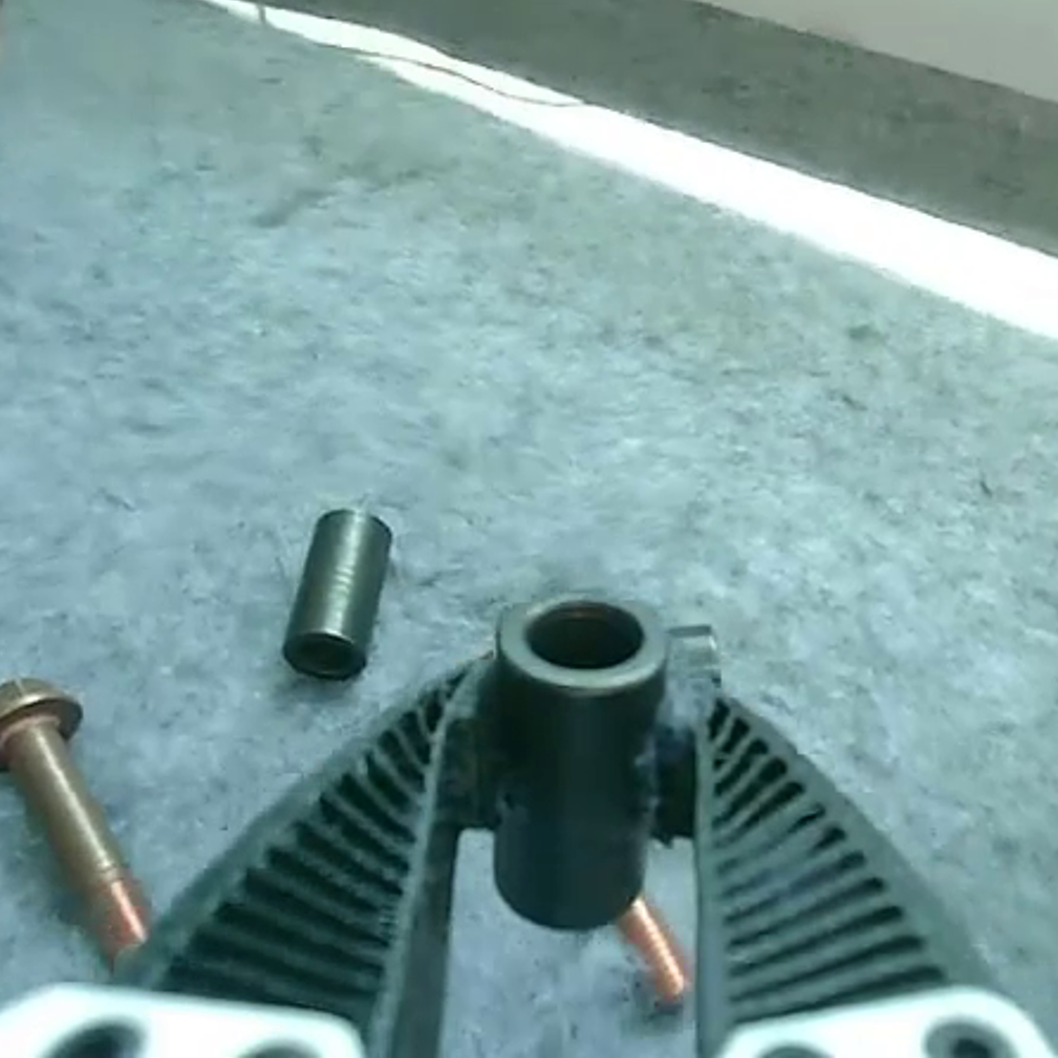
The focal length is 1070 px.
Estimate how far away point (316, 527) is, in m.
0.25
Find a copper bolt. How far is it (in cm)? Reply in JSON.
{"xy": [24, 719], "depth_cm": 21.0}
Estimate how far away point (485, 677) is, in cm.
11.9
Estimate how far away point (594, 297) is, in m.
0.33
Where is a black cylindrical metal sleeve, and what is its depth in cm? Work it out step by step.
Position in the image: (335, 606)
Edges: (318, 677), (359, 513)
Span in the image = √((359 − 318)² + (677 − 513)²) = 169 px
Real span ≈ 3.8 cm
Distance = focal length × real span ÷ span in the image = 1070 × 3.8 ÷ 169 = 24.1 cm
